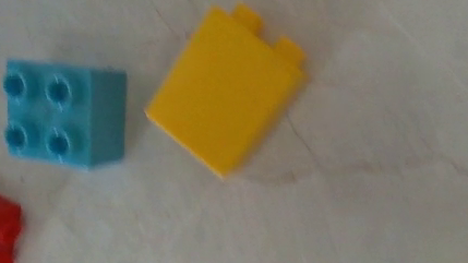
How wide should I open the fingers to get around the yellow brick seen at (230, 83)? Somewhere near 3.3 cm.
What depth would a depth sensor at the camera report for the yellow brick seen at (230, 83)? The yellow brick seen at (230, 83) sits about 12.2 cm away.
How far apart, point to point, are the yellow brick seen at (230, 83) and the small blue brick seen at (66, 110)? Close to 5.4 cm.
